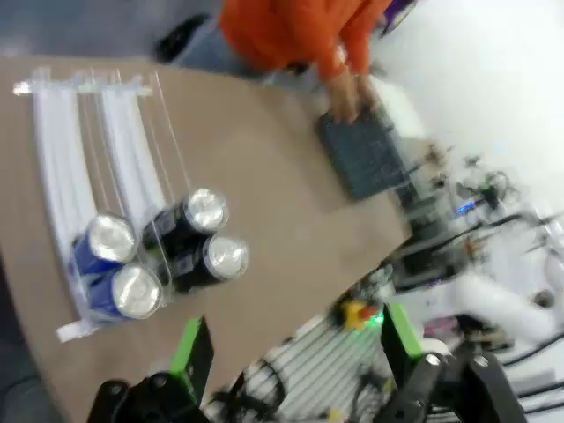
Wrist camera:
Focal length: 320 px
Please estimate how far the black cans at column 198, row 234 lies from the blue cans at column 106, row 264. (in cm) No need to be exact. 11
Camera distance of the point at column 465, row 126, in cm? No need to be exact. 360
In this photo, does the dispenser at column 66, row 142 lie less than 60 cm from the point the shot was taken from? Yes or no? yes
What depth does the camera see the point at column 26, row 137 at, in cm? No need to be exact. 34
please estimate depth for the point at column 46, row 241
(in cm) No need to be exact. 32
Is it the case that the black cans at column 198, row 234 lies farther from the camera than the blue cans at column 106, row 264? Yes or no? yes
